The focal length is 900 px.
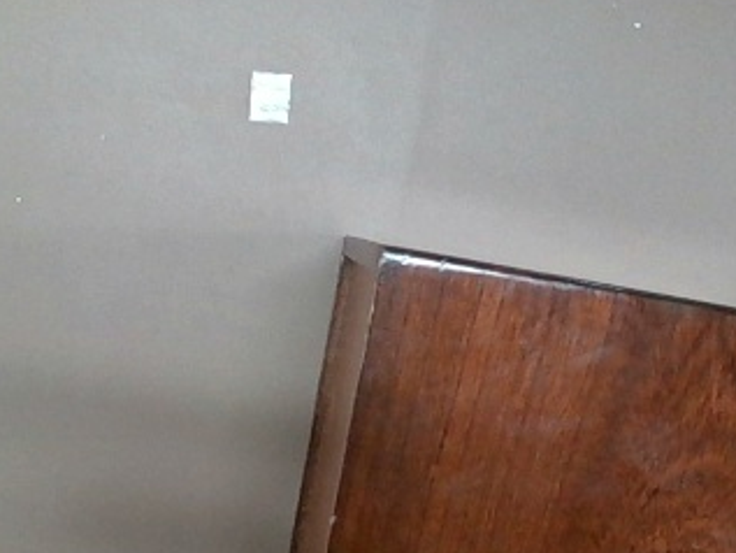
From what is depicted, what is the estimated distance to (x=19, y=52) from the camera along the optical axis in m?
0.540

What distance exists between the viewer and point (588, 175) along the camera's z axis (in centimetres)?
58.2

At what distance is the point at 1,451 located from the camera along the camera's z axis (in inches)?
21.69

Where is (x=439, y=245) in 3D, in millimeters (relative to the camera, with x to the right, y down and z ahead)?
(44, -19, 575)

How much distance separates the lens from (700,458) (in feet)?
1.238

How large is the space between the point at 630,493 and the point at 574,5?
32.4 cm

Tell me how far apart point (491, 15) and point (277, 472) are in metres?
0.314

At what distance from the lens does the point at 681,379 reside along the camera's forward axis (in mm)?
375

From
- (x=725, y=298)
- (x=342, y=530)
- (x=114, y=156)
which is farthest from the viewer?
(x=725, y=298)

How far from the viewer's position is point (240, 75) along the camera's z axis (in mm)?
555

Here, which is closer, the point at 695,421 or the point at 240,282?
the point at 695,421

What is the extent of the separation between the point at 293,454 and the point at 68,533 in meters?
0.155

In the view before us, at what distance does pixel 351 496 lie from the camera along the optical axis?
0.363m

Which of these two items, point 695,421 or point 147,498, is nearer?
point 695,421

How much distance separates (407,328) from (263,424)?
0.769ft

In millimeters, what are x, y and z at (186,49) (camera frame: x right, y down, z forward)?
(-110, -136, 550)

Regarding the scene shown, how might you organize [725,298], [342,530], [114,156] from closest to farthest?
1. [342,530]
2. [114,156]
3. [725,298]

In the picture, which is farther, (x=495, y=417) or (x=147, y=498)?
(x=147, y=498)

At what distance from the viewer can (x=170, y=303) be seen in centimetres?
55.8

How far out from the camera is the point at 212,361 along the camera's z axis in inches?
22.15

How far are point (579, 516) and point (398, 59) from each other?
1.012 feet

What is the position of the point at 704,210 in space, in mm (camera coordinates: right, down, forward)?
(212, -41, 592)

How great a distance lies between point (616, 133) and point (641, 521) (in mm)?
283
